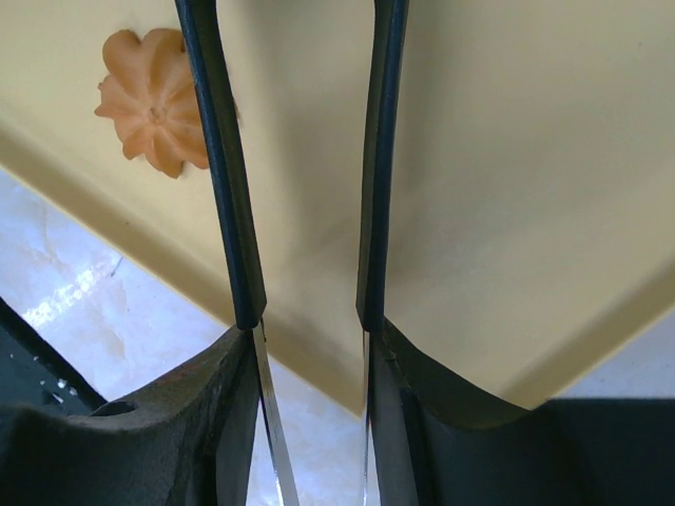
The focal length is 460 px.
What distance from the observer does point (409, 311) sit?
17.1 cm

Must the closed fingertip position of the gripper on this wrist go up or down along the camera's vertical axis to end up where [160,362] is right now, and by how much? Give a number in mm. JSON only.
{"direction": "down", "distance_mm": 26}

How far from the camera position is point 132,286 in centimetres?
18.4

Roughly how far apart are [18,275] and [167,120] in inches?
4.27

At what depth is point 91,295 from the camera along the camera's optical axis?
0.612ft

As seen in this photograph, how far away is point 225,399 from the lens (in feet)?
0.274

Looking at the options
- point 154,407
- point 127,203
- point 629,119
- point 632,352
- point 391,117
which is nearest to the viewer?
point 154,407

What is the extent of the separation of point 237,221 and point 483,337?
10.7 cm

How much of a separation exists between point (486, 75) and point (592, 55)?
0.030m

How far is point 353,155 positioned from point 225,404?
9.2cm

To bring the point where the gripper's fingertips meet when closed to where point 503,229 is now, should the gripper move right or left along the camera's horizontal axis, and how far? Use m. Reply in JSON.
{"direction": "right", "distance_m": 0.063}

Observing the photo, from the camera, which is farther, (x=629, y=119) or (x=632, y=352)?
(x=632, y=352)

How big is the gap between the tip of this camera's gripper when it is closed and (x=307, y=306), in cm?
2.6

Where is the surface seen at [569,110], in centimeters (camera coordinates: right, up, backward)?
(7.0, 4.3, -13.9)

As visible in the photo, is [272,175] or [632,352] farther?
[632,352]

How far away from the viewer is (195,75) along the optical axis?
104mm

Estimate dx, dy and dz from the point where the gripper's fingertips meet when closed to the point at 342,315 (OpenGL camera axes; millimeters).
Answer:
(9, -2, -26)

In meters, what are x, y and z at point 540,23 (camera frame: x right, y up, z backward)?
(0.058, 0.065, -0.131)

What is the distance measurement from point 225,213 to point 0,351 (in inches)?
6.30

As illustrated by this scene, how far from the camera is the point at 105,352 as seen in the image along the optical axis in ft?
0.650

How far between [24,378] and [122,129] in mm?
141

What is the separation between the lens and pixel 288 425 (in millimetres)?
208

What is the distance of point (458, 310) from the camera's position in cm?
17.0

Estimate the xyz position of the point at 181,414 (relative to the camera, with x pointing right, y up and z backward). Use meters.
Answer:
(-0.023, -0.024, -0.067)

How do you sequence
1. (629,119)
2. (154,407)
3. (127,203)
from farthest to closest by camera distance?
(127,203), (629,119), (154,407)

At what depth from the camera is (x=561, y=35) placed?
0.131 meters

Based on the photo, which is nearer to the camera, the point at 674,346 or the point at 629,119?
the point at 629,119
